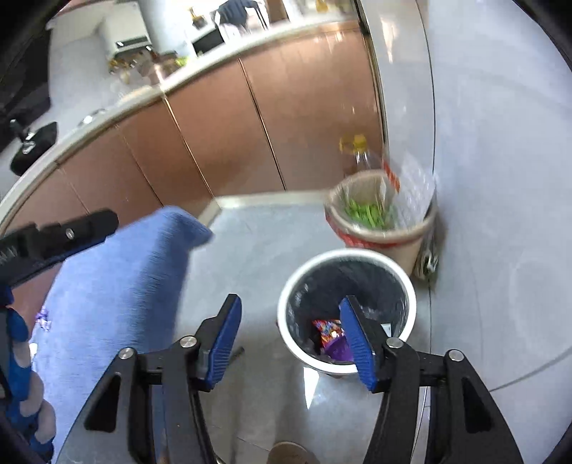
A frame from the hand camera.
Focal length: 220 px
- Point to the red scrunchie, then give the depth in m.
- red scrunchie not found
- For this image, determine the depth of the blue cloth at (118, 285). In m, please.
- about 0.239 metres
